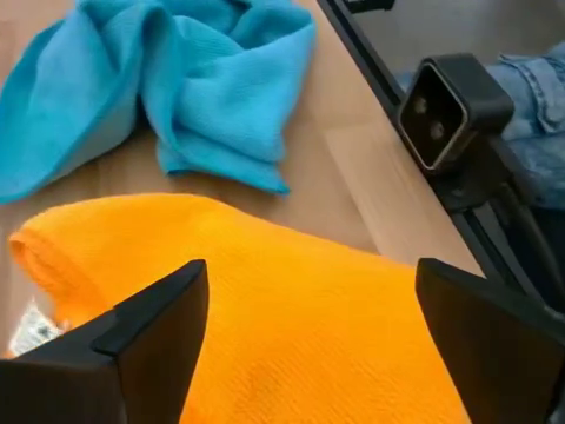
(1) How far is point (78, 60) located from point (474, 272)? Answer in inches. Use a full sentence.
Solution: In the real scene, point (78, 60) and point (474, 272) are separated by 9.0 in, point to point.
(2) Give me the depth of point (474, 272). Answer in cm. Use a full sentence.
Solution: The distance from the camera to point (474, 272) is 18.8 cm.
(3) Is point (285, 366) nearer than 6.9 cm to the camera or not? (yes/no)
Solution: No
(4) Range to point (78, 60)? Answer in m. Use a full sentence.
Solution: The distance between the lens and point (78, 60) is 0.195 m.
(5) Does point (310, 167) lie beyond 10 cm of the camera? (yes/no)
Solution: Yes
